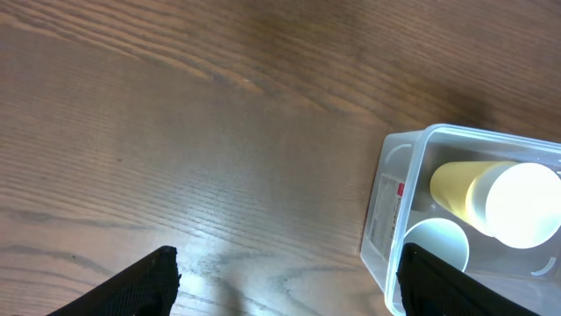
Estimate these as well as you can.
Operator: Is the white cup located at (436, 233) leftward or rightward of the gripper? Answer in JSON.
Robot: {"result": "right"}
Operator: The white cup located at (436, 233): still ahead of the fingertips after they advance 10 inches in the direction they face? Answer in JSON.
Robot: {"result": false}
